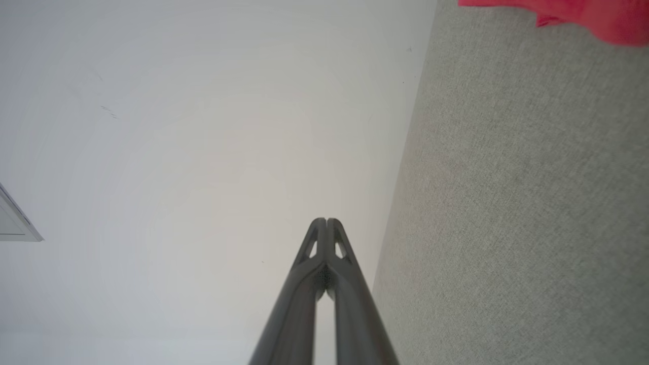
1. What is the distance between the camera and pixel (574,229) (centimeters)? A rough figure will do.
12 centimetres
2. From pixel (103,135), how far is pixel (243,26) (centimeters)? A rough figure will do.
36 centimetres
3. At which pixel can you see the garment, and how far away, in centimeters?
(578,14), 11 centimetres
